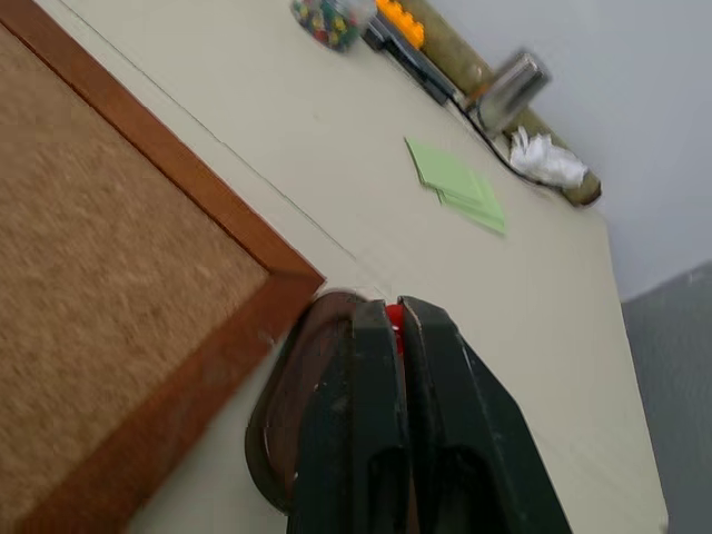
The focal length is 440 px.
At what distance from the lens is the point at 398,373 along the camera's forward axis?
6.8 cm

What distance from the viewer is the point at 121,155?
0.16 meters

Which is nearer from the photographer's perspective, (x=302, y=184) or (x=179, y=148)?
(x=179, y=148)

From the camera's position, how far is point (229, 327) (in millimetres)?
145

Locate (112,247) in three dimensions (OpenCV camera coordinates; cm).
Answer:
(-7.3, -0.7, 13.4)

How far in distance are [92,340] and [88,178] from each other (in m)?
0.06

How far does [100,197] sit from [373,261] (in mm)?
142

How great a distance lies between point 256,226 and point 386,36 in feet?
1.22

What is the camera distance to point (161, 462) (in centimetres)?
11.2

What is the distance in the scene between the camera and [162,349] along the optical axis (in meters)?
0.13

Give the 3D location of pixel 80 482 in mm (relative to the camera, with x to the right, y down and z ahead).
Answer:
(-62, 49, 99)

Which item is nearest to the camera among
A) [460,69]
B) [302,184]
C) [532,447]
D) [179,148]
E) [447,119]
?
[532,447]

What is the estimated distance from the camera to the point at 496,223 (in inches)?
15.40

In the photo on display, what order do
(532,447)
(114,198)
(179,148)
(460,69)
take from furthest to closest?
(460,69)
(179,148)
(114,198)
(532,447)

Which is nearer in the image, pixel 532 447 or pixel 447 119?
pixel 532 447

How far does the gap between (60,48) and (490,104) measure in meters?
0.45

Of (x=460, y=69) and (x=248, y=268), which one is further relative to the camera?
(x=460, y=69)

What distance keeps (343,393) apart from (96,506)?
0.245 feet

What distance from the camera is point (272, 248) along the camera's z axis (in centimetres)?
17.5

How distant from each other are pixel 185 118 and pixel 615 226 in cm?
59.7

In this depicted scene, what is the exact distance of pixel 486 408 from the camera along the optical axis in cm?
6.3

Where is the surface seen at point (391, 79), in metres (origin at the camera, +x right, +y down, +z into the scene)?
(0.045, -0.197, 0.446)

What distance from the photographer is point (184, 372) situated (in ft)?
0.42
